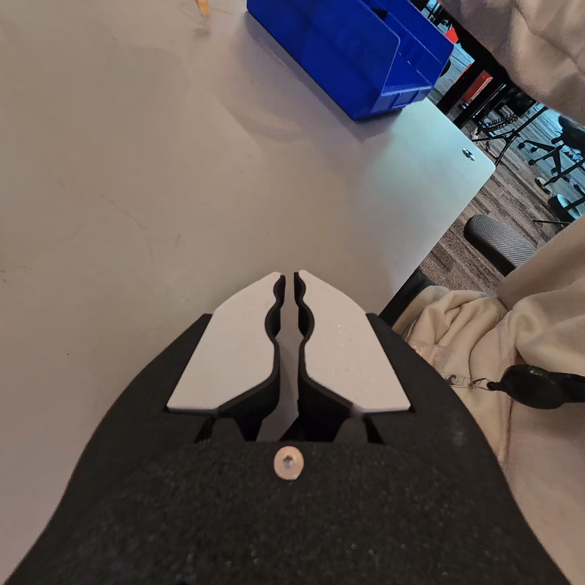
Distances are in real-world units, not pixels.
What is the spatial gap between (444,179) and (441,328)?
0.27 metres

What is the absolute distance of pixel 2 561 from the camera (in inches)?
3.97

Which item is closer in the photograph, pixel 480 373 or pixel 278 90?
pixel 480 373

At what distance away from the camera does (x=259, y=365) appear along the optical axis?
0.243ft

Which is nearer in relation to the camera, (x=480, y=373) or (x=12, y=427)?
(x=12, y=427)

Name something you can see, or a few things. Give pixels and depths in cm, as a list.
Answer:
- large pale table [157, 157]: 21.4 cm
- blue plastic storage bin [347, 57]: 33.8 cm

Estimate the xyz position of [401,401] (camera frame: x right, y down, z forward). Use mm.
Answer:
(28, 29, 64)

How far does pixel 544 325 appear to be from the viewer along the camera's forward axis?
0.26 m

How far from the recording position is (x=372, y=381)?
0.07 metres

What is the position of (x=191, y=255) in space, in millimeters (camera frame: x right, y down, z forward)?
(-78, -28, 189)

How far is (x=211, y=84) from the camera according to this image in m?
0.29

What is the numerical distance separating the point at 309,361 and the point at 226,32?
0.49m

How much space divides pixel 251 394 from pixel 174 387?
22 millimetres

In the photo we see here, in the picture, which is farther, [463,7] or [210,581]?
[463,7]

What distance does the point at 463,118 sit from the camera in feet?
6.90

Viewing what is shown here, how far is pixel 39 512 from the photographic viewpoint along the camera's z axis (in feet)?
0.36

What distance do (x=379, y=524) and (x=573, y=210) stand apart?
4.30 meters

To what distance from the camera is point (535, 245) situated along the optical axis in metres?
2.12
